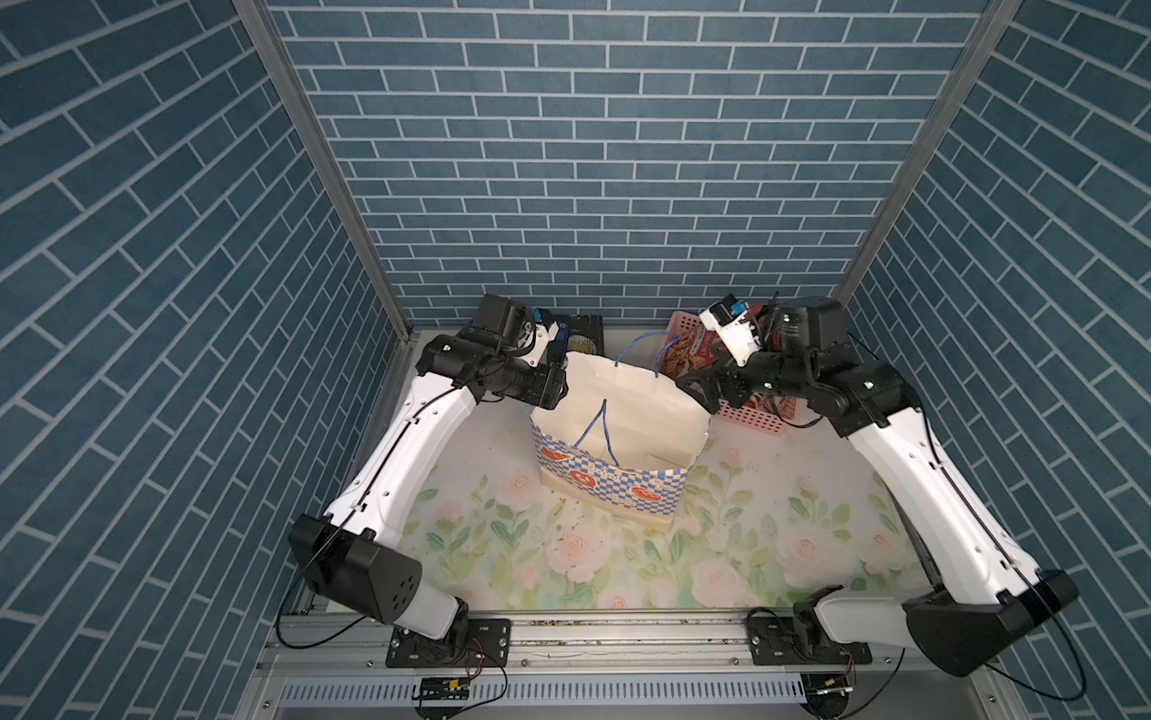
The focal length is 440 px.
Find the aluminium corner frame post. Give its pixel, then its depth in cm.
(338, 176), 92.0 cm
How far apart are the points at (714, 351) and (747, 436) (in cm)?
39.1
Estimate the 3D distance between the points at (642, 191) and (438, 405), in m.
0.701
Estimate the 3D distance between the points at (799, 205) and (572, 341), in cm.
63.0
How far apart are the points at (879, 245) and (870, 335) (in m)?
0.212
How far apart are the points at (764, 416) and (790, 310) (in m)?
0.509
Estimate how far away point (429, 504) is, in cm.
91.4
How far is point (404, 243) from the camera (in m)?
1.063
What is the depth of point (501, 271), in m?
1.139
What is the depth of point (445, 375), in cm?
50.5
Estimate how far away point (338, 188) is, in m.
0.925
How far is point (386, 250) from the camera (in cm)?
107.7
